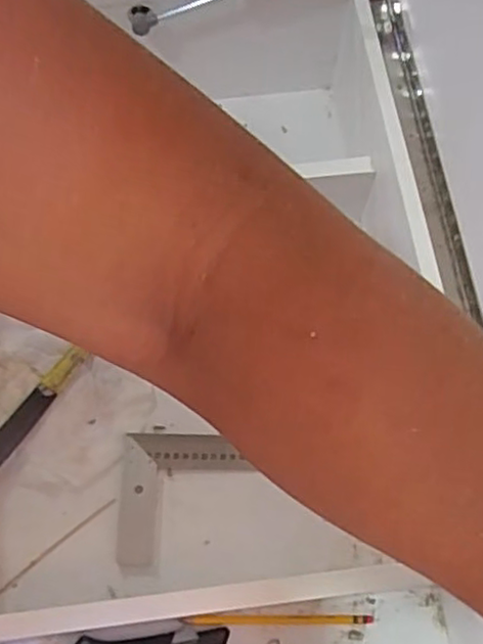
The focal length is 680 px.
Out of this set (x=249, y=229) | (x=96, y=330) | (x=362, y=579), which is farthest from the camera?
(x=362, y=579)

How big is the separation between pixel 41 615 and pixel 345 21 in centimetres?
69.7

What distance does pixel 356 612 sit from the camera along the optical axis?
662 millimetres

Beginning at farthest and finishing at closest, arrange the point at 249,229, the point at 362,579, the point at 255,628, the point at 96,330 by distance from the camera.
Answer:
1. the point at 255,628
2. the point at 362,579
3. the point at 96,330
4. the point at 249,229

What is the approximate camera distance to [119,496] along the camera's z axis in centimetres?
70.0

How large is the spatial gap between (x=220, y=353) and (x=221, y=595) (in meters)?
0.447

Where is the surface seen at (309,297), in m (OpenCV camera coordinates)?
(0.018, -0.006, 0.180)

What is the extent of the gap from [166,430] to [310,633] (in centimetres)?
25.1

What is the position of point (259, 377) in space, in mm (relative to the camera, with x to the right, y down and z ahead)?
(5, 17, 194)

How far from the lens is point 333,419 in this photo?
192 mm

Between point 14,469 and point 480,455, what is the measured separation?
610mm

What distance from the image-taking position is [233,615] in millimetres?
654

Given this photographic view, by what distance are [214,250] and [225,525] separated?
567 millimetres

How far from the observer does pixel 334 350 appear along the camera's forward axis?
182 millimetres

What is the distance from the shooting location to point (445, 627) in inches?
25.86

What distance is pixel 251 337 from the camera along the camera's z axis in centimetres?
18.8

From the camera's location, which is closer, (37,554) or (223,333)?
(223,333)

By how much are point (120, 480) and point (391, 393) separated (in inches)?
22.20

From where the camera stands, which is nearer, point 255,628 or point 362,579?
point 362,579

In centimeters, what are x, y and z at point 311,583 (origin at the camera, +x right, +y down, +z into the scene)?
(6.1, 23.0, 58.3)

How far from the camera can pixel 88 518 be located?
69.4cm

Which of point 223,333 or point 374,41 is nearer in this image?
point 223,333

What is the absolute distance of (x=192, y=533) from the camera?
0.692 metres
